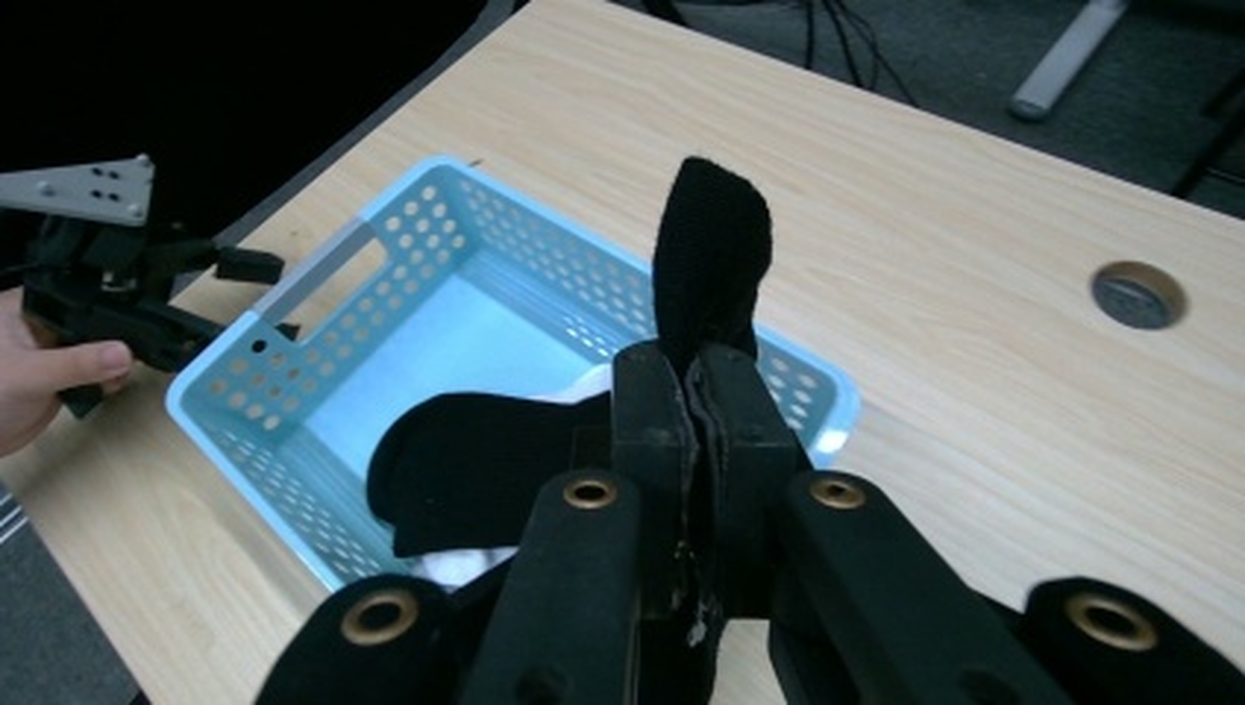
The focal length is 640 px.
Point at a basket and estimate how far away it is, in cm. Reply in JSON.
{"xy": [500, 304], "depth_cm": 43.1}
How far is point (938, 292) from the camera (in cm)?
39.2
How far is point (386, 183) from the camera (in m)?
0.512
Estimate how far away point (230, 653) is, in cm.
34.4
